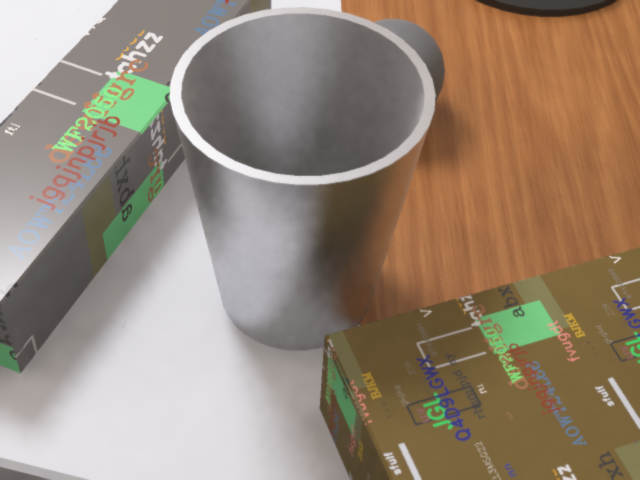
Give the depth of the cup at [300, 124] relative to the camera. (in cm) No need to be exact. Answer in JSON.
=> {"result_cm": 35}
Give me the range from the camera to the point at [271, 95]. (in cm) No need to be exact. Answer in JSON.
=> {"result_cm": 34}
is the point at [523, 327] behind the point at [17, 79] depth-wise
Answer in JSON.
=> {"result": false}
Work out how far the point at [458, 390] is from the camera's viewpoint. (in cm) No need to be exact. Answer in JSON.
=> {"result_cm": 30}
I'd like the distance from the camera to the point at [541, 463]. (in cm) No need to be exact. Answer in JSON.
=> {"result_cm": 29}
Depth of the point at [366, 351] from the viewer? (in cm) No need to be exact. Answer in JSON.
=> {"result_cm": 31}
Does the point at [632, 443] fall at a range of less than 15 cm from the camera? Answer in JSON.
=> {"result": false}
